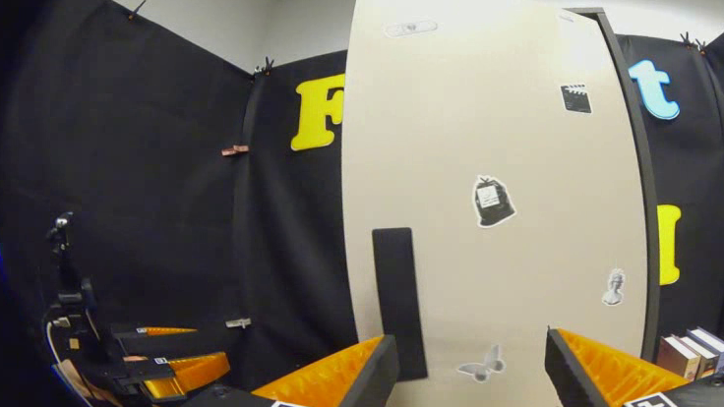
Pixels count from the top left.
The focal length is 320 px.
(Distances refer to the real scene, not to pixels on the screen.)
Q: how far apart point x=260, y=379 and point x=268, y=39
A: ~1689 mm
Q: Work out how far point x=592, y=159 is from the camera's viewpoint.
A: ~270 mm
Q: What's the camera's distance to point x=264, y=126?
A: ~1082 mm
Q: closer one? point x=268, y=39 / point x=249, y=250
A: Point x=249, y=250
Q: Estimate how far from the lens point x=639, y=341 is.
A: ~243 mm
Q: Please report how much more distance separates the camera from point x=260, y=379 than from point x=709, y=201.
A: ~437 mm
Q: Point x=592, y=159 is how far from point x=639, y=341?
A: ~279 mm
